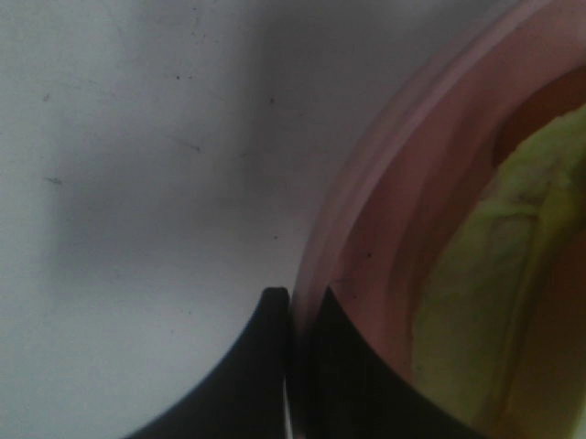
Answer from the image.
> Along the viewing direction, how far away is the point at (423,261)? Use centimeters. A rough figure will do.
13 centimeters.
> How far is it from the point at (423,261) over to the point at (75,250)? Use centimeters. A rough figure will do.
11 centimeters.
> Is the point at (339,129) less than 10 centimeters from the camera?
No.
